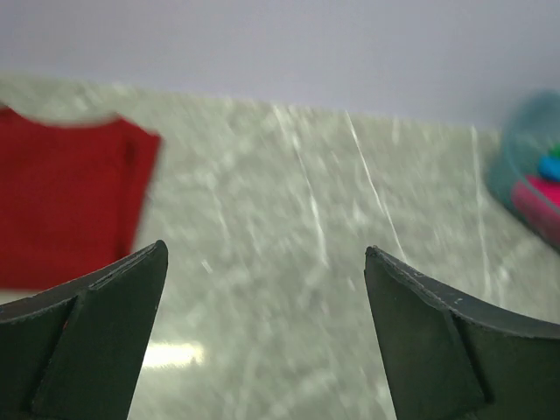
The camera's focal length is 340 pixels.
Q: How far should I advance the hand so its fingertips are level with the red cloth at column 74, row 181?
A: 19.7 centimeters
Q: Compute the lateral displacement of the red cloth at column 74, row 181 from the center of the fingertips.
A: Left: 23.6 centimeters
